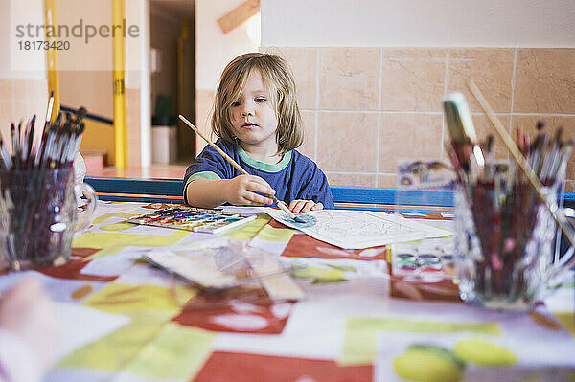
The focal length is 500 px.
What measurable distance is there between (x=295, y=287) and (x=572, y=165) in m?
1.52

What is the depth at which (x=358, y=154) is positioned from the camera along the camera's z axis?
1804 mm

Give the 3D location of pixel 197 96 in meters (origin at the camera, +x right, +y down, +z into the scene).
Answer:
(-0.82, -0.87, 4.58)

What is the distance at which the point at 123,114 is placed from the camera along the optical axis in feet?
16.9

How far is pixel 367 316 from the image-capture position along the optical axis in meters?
0.46

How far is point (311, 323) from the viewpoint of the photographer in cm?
45

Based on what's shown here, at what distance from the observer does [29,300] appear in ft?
1.33

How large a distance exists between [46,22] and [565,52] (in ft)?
14.7

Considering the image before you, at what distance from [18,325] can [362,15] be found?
5.31 ft

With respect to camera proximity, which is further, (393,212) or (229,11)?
(229,11)

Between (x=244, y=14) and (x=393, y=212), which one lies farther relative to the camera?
(x=244, y=14)

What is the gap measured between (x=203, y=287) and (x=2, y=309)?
184mm

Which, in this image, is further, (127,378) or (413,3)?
(413,3)

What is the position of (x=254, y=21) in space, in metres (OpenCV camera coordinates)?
(-0.29, -1.47, 4.34)

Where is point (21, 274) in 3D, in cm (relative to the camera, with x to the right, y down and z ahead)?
(-30, 9, 56)

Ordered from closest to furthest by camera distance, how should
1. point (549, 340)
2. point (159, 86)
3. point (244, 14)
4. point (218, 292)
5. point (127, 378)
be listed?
point (127, 378)
point (549, 340)
point (218, 292)
point (244, 14)
point (159, 86)

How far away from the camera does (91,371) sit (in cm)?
36

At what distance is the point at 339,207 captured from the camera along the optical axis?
1468mm

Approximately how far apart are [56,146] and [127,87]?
15.7 feet

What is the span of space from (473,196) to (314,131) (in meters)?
1.36

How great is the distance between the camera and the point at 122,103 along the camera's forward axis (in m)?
5.12

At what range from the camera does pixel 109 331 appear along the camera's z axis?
16.5 inches

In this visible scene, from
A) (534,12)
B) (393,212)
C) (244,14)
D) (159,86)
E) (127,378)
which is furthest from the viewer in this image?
(159,86)
